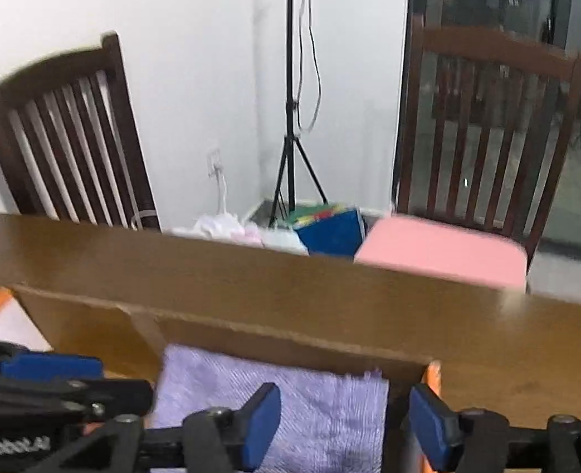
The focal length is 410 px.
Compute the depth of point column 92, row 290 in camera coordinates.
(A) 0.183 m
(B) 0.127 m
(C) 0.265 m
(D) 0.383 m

D

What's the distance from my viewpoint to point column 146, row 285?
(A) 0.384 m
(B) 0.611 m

A

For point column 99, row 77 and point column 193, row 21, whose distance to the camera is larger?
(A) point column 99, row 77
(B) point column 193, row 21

B

